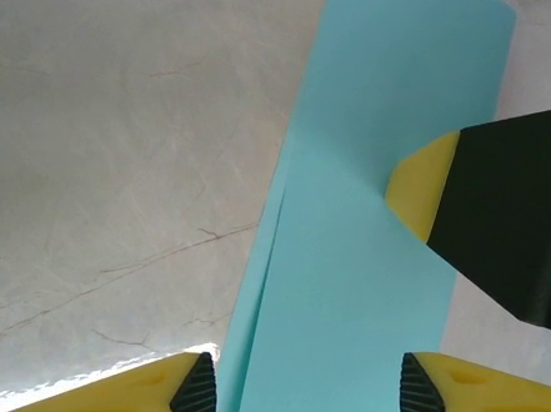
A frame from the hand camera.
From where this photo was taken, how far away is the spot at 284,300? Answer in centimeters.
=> About 18.1 cm.
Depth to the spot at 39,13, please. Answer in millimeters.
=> About 120 mm.
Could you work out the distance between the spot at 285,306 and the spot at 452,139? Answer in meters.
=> About 0.084 m.
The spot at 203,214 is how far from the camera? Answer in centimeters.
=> About 15.7 cm.
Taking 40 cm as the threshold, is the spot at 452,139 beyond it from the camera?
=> No.
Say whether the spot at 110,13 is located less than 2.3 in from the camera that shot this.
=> No.
